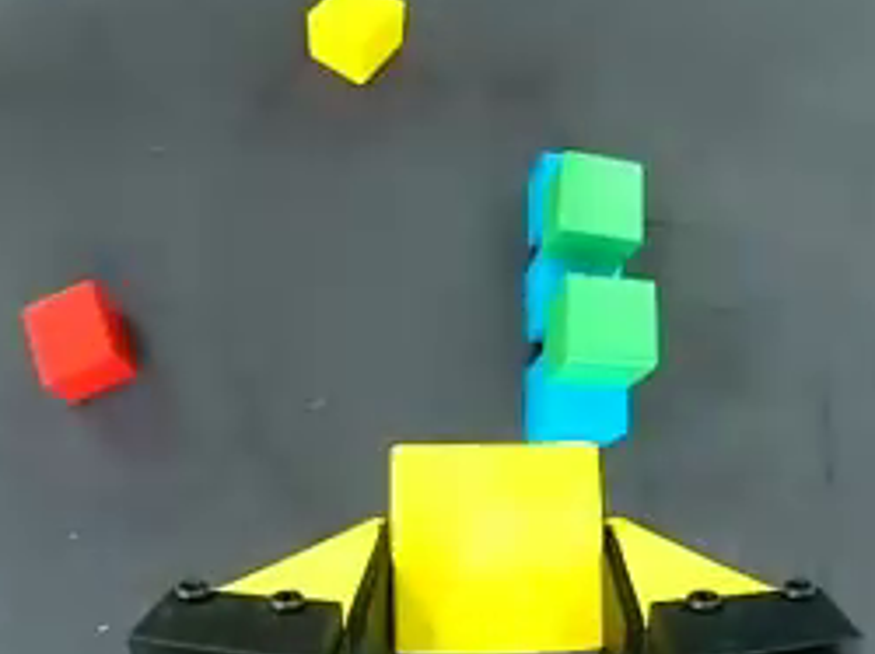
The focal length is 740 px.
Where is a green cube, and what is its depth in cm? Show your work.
Location: (596, 313)
Opposite edges: (548, 326), (657, 335)
Apparent span = sqrt((657 - 548)^2 + (335 - 326)^2) = 109 px
Real span: about 3.5 cm
Depth = focal length * real span / apparent span = 740 * 3.5 / 109 = 23.8 cm
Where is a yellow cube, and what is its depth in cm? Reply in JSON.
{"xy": [355, 26], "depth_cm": 29.5}
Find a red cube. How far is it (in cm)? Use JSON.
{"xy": [75, 330], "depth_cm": 22.3}
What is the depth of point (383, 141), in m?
0.309
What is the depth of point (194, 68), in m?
0.305
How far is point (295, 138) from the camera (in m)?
0.301
